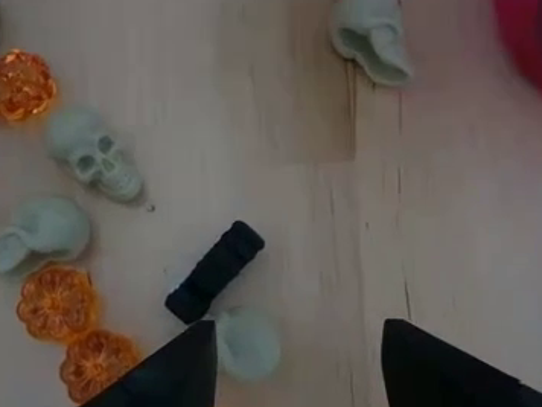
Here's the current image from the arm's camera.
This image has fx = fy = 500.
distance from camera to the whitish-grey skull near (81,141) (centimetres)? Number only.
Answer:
14.7
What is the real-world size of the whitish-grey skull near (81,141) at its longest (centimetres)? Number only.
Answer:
3.3
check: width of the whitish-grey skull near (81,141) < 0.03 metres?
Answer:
yes
